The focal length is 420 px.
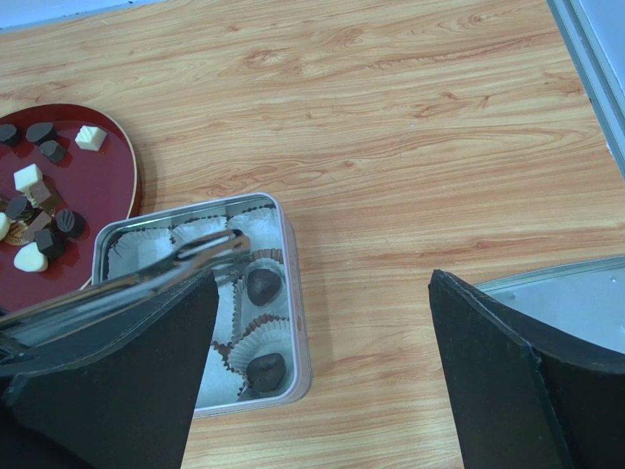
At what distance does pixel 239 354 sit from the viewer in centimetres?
36.0

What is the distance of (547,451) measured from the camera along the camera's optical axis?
2.73 inches

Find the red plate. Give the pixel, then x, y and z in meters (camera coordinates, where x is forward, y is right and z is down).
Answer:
[98, 185], at (0.499, -0.252, -0.057)

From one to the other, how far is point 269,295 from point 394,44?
34.6 centimetres

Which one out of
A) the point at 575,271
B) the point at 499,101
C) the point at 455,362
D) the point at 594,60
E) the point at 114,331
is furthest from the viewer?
the point at 594,60

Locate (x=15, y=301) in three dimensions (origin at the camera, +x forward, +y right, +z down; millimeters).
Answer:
(454, -318, 72)

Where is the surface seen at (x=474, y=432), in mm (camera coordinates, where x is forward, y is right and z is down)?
(104, 41, 50)

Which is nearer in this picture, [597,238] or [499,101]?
[597,238]

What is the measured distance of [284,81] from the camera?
519 mm

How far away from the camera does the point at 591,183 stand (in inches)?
15.62

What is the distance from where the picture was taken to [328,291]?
40.1 cm

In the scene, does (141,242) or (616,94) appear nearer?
(141,242)

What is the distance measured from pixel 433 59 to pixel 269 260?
311 mm

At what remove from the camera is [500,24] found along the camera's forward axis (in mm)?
495

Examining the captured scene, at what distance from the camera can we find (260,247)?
1.328 ft

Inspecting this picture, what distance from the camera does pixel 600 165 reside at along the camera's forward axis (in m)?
0.403

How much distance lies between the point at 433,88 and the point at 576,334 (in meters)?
0.295

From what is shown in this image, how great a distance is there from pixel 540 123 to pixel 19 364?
1.586 feet
